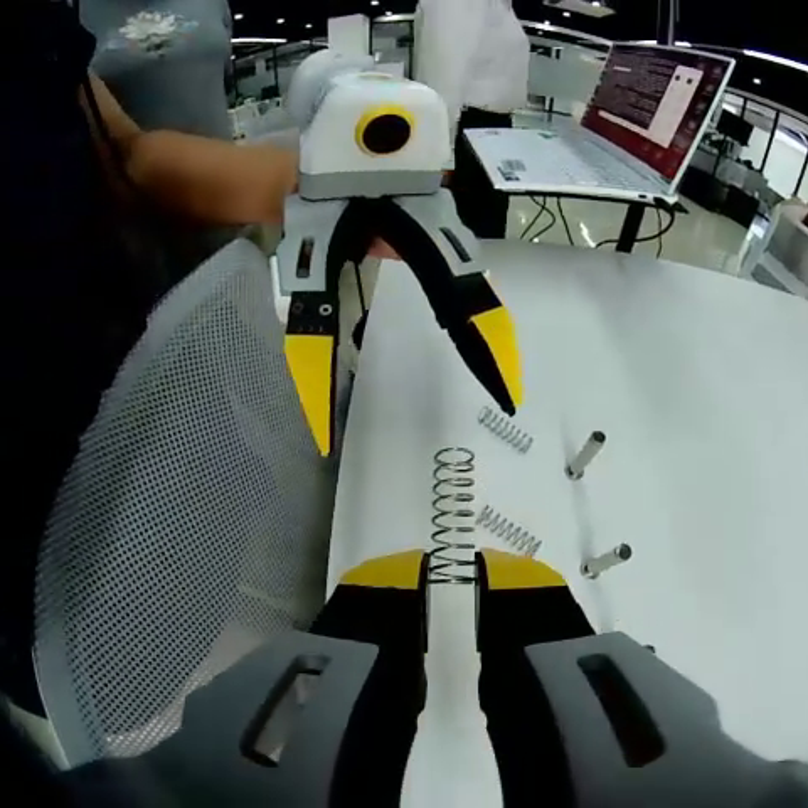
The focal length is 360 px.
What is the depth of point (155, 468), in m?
0.160
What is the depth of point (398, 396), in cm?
33.6
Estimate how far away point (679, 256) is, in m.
2.313
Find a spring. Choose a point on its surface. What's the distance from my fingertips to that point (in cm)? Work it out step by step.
Where the fingertips would meet: at (452, 558), depth ≈ 12.5 cm
Spring: at (507, 428), depth ≈ 31.1 cm
Forward = object depth - fingertip depth = 31.1 - 12.5 = 18.6 cm
Right of the fingertips ≈ 5.4 cm
Down from the fingertips ≈ -3.3 cm
Distance = √(forward² + right² + down²) = √(18.6² + 5.4² + (-3.3)²) = 19.6 cm
